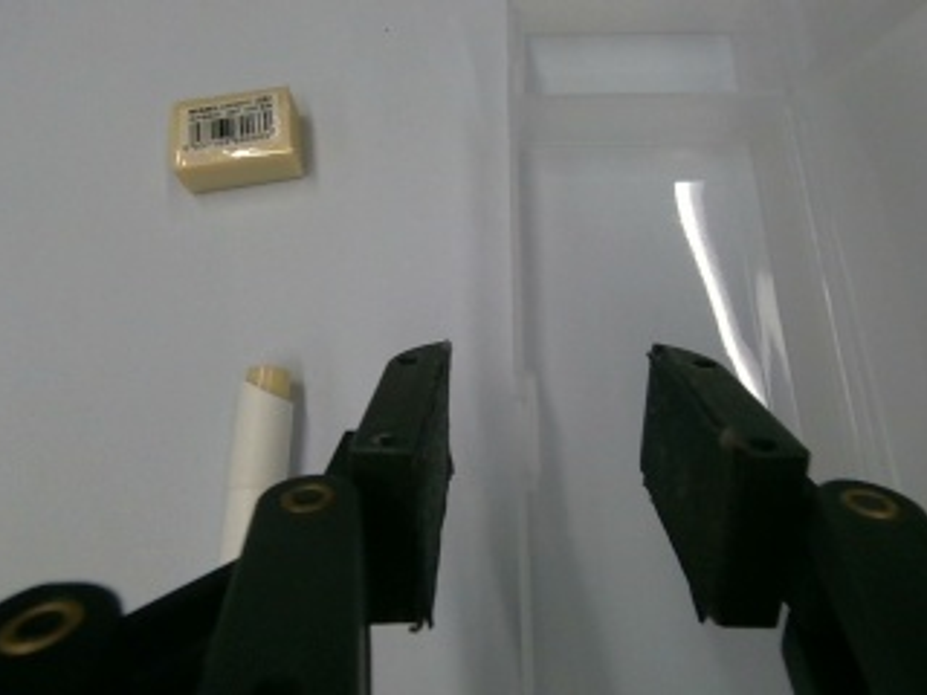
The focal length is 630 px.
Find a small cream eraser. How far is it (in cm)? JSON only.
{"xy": [236, 134], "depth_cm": 16.8}
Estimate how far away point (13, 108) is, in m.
0.188
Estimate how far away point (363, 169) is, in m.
0.178
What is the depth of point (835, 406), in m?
0.152
